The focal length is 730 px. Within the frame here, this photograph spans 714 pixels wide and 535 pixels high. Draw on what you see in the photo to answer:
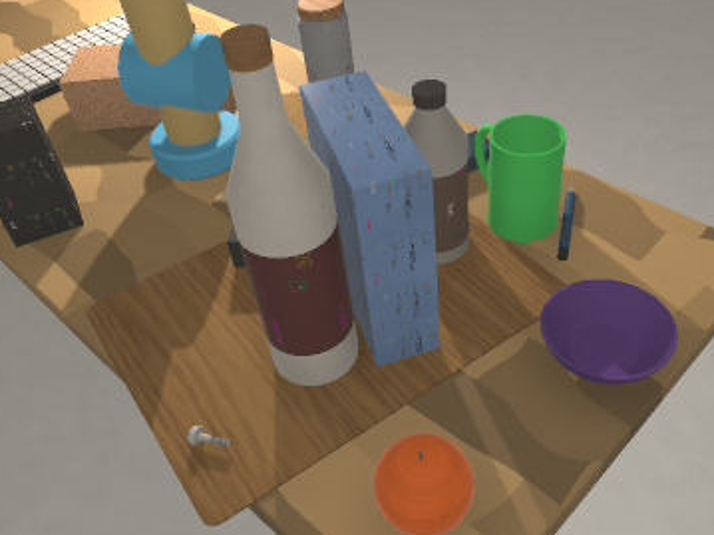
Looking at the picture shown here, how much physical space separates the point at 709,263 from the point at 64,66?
0.91 m

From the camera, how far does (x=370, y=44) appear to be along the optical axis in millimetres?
2785

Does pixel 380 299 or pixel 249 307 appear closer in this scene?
pixel 380 299

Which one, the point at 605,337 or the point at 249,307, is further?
the point at 249,307

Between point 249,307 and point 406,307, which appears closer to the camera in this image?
point 406,307

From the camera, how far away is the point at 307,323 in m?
0.57

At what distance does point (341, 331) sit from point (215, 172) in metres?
0.35

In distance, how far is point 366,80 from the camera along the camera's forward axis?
60.9cm

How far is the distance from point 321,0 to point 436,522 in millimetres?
686

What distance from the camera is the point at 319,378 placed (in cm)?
62.3

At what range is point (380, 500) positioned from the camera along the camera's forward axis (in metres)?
0.50

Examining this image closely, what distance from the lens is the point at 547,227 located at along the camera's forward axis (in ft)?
2.38

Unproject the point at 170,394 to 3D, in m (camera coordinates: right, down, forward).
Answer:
(-0.160, 0.109, 0.640)

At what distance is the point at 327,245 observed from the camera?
1.767 ft

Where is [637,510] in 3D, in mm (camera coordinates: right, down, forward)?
(522, 452, 1336)

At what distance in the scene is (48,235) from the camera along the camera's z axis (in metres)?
0.82

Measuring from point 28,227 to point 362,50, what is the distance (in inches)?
83.95

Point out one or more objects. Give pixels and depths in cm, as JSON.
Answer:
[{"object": "bowl", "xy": [609, 331], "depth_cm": 63.3}, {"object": "box", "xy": [18, 170], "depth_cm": 76.3}, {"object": "bottle", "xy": [287, 223], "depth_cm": 50.6}]
